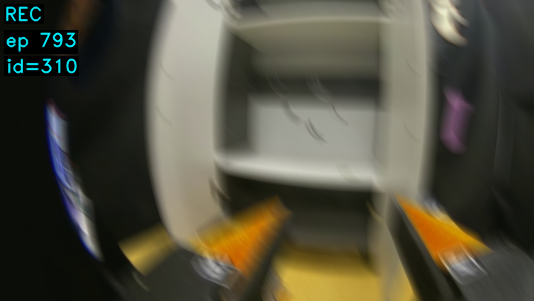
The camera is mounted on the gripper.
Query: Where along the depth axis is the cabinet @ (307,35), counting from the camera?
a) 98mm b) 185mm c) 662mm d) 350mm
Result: c
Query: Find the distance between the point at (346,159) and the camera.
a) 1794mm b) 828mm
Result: b
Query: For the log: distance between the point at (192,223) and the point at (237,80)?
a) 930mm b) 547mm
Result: b
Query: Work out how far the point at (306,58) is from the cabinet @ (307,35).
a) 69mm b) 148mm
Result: b
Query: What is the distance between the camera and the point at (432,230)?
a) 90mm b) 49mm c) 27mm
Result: a
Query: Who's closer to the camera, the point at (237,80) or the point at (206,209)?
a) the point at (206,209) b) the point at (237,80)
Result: a
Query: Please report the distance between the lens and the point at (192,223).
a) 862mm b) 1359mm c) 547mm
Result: c
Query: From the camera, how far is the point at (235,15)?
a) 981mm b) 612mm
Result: b
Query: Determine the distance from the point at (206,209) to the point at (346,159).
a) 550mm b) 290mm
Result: a
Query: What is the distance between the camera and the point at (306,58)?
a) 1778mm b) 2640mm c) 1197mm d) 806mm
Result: d
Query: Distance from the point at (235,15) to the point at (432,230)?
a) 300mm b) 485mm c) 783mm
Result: c
